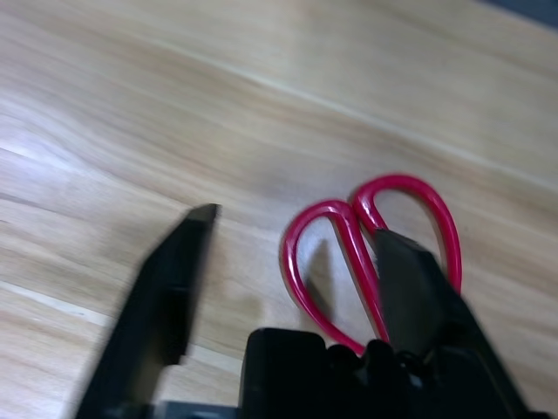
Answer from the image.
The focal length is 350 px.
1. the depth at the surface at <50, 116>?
The surface at <50, 116> is at a depth of 17.9 centimeters.
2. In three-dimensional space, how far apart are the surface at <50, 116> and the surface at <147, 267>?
The surface at <50, 116> and the surface at <147, 267> sit about 14.1 centimeters from each other.
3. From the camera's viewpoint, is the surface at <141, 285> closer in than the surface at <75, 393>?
yes
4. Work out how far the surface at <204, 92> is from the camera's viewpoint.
In this image, the depth of the surface at <204, 92> is roughly 18.2 centimeters.
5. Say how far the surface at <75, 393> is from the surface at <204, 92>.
A straight line from the surface at <75, 393> to the surface at <204, 92> would be 15.8 centimeters long.
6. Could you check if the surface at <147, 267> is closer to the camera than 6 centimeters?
no
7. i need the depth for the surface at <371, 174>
The surface at <371, 174> lies at roughly 17.6 centimeters from the camera.
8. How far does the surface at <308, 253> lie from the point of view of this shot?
From the viewpoint of this photo, the surface at <308, 253> is 16.8 centimeters away.
